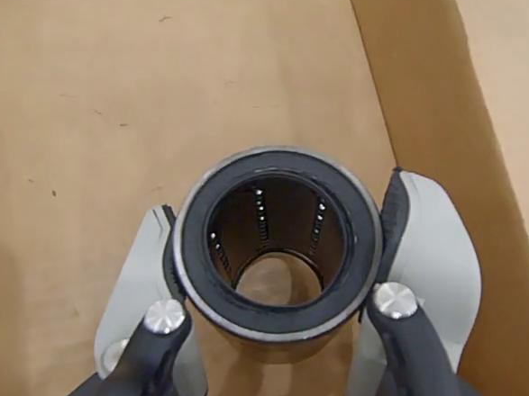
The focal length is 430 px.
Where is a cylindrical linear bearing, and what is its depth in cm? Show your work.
Location: (274, 317)
Opposite edges: (230, 334), (325, 158)
Apparent size = √((325 - 230)² + (334 - 158)²) = 200 px
True size ≈ 5.1 cm
Distance = focal length × true size / apparent size = 430 × 5.1 / 200 = 11.0 cm
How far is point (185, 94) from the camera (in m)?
0.199
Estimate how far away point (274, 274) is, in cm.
18.2
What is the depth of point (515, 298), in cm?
13.6
